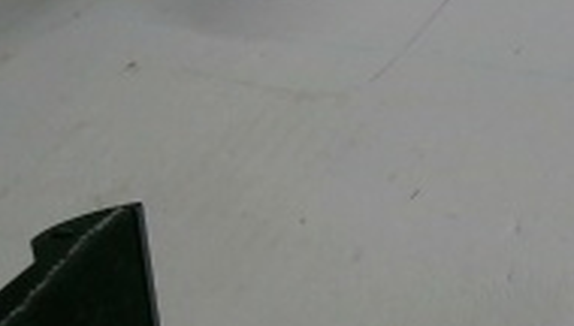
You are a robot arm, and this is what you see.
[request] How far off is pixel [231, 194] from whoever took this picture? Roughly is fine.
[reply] Approx. 28 centimetres
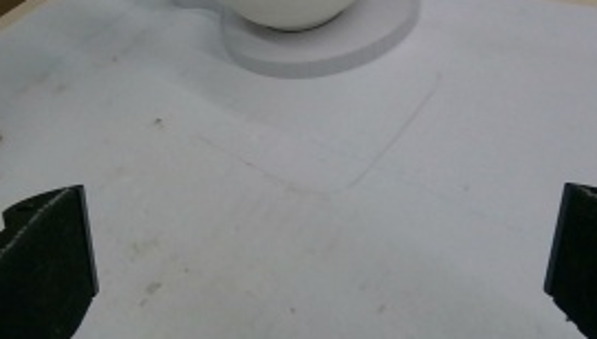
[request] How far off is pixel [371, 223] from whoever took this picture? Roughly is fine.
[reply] Approx. 27 centimetres
